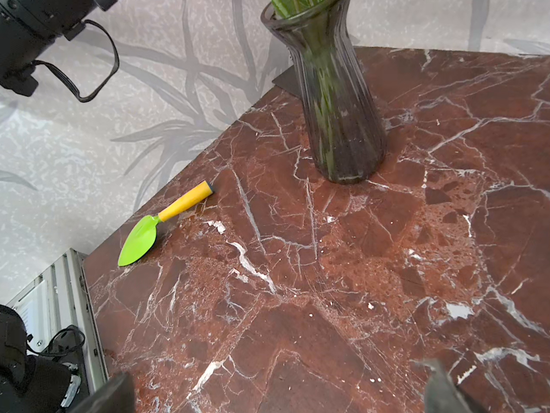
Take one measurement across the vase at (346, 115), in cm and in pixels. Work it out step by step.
True size ≈ 20.1 cm
Opposite edges: (310, 8), (367, 177)
Apparent size = √((367 − 310)² + (177 − 8)²) = 178 px
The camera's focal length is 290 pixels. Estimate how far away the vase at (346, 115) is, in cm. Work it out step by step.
Distance from the camera = focal length × true size / apparent size = 290 × 20.1 / 178 = 32.7 cm
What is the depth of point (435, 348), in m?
0.260
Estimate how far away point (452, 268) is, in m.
0.292
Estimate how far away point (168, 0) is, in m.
0.558
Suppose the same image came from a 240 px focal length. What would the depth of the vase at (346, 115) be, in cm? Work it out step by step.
Distance from the camera = focal length × true size / apparent size = 240 × 20.1 / 178 = 27.1 cm
